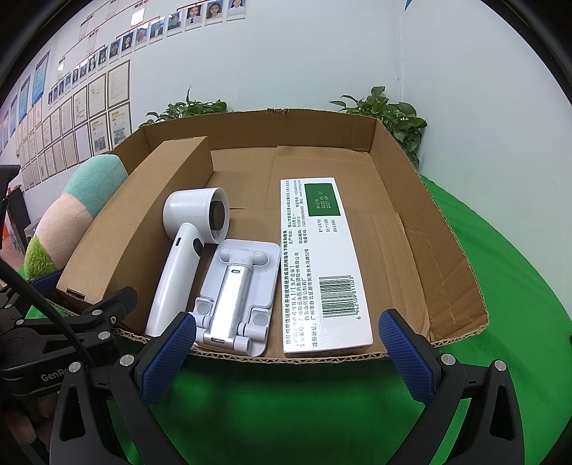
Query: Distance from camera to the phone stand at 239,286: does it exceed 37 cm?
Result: No.
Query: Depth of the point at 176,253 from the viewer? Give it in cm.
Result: 17.9 cm.
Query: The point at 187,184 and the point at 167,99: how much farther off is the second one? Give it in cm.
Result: 68.8 cm.
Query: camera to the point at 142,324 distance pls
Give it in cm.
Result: 16.3 cm.
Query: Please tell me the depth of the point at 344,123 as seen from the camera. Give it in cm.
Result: 32.1 cm.
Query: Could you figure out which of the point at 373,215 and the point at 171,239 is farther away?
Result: The point at 373,215.
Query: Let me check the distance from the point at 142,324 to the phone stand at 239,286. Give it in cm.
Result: 10.2 cm.
